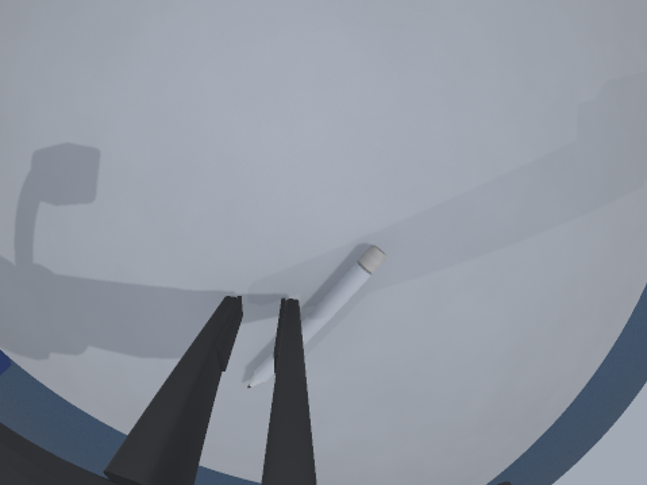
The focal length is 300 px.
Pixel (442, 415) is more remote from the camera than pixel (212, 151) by 0.050 m.
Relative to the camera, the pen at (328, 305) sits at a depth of 0.113 m.
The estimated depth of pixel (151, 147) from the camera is 0.098 m.
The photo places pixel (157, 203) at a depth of 0.105 m.
